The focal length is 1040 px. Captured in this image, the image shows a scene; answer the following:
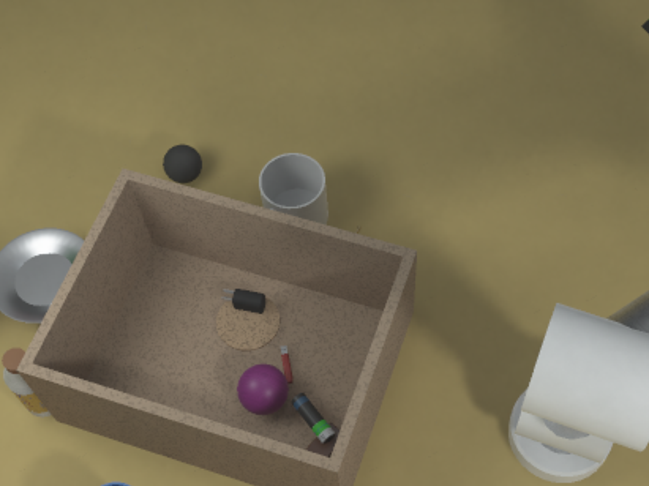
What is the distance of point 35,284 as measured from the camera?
1482 mm

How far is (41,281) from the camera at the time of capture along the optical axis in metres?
1.484

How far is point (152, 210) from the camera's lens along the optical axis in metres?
1.416

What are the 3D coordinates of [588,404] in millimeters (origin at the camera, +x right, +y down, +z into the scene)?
(221, 136, 861)

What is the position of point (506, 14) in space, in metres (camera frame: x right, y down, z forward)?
(0.294, -0.368, 1.696)

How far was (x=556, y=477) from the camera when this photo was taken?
1281 mm

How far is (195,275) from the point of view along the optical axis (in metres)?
1.478

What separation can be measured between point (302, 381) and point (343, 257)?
180 mm

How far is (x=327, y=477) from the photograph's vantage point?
1.179 meters

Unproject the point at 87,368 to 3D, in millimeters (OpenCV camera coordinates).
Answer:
(-316, 168, 1398)

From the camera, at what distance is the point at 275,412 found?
1.368 m

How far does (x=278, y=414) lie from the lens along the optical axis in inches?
53.80

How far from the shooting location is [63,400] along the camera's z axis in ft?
4.188
